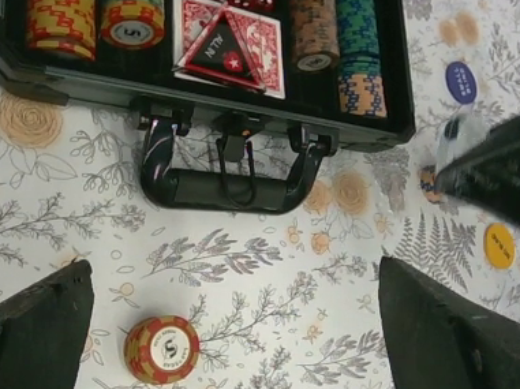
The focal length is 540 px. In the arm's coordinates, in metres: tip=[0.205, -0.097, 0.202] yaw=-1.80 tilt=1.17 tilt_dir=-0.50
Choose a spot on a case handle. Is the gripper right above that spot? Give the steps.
Case handle: pixel (172, 187)
Where the gripper would land: (59, 300)
Error right in the image ≈ 0.062 m
Error up in the image ≈ 0.072 m
Image right, in the arm's axes = (cos(yaw), sin(yaw)) = (cos(-1.80), sin(-1.80)) = (-0.227, -0.974)
Image up, in the arm's axes = (-sin(yaw), cos(yaw)) = (0.974, -0.227)
Move = error right * image right + error up * image up = 0.062 * (-0.227, -0.974) + 0.072 * (0.974, -0.227) = (0.056, -0.077) m
New position = tip + move = (0.205, -0.097) + (0.056, -0.077) = (0.261, -0.174) m
Distance to move = sqrt(0.056^2 + (-0.077)^2) = 0.095 m
Lined up (within 0.02 m)? 0.095 >= 0.02, so no
